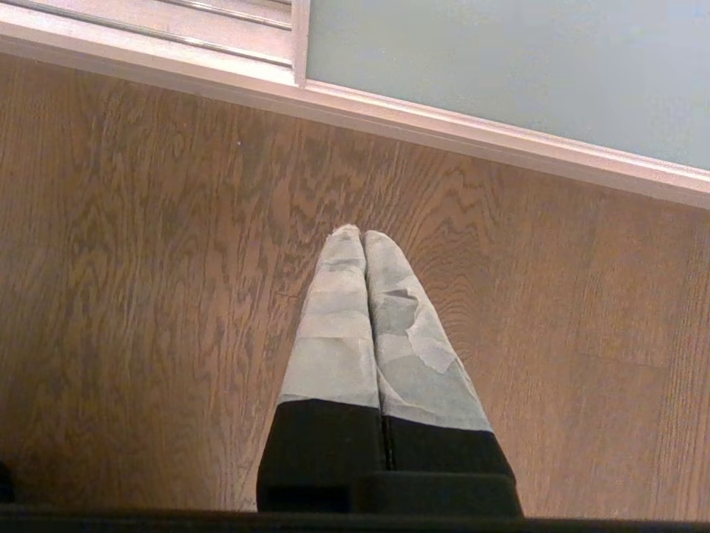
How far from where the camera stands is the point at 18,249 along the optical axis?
565mm

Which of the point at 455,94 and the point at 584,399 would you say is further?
the point at 584,399

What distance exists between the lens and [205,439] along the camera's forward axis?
600mm

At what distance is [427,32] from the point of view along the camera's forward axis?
385mm

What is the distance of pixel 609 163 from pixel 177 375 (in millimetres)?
596

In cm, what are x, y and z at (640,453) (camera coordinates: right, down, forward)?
(40.6, 26.7, 70.6)

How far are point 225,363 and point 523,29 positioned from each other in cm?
48.5

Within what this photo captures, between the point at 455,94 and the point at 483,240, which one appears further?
the point at 483,240

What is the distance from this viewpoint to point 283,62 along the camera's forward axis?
1.770 feet

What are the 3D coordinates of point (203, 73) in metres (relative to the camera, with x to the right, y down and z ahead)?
(-0.174, -0.221, 0.531)

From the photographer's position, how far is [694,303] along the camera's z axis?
2.346 ft

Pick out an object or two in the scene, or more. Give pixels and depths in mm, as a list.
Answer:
- sliding wardrobe door (542, 73): 420 mm

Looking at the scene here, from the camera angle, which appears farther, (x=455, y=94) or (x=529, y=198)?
(x=529, y=198)

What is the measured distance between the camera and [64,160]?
573 mm

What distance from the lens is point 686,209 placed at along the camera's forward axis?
2.319 feet

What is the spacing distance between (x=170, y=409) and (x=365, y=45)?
19.07 inches

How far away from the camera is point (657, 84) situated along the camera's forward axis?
0.406 m

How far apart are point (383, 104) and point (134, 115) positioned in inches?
12.55
